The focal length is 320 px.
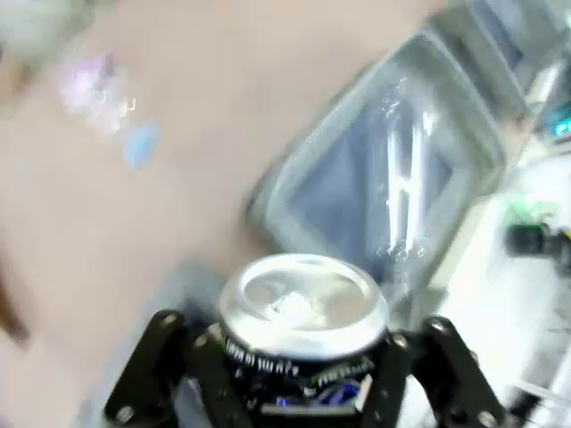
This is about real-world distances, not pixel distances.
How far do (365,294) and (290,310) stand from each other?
0.029m

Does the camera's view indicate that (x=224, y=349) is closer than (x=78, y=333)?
Yes

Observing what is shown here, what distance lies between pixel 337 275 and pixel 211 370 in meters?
0.061

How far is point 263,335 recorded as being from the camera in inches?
3.81

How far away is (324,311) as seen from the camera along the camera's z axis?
11.1cm

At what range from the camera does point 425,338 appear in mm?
107

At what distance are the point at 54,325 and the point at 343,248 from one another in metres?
0.277

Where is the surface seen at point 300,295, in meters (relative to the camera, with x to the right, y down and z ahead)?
(0.003, 0.024, 0.118)

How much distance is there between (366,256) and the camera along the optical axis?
0.318 metres

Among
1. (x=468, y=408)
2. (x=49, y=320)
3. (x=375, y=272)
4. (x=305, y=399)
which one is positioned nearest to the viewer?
(x=468, y=408)

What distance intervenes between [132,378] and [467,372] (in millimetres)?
105

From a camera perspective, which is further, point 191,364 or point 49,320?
point 49,320

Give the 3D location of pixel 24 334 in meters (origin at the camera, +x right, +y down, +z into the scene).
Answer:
(-0.231, 0.090, 0.198)

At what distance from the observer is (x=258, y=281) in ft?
0.408

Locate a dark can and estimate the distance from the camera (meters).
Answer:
(302, 302), 0.114 meters

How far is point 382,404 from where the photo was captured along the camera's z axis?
2.97 inches

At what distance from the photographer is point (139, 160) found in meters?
0.259

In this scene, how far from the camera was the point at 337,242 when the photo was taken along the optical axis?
12.14 inches
